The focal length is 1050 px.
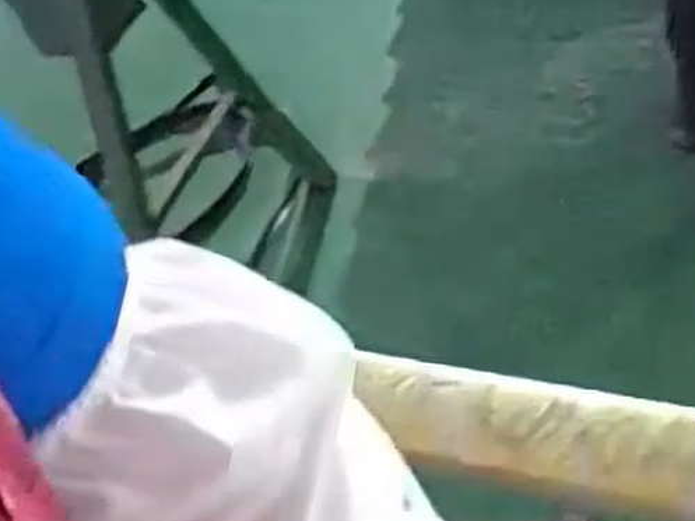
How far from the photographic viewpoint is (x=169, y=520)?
29.1 cm

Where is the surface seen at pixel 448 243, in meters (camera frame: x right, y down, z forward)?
(0.192, -0.031, 1.998)

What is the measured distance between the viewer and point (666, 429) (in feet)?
1.716

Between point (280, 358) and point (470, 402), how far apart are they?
275 millimetres

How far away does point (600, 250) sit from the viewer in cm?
188.2

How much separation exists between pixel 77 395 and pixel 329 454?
6.7 centimetres

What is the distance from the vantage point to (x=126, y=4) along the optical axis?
1439mm

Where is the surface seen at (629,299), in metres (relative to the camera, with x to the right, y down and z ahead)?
(0.489, 0.072, 1.796)

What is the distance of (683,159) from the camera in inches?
70.74

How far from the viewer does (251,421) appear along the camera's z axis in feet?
0.999

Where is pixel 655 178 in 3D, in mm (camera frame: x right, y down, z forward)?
(552, -146, 1841)

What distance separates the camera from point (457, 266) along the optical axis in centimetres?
200.0

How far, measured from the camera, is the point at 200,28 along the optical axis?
1.689 m

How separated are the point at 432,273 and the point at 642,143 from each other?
464 mm

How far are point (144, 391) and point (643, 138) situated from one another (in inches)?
66.84

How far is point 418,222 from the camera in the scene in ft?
6.641
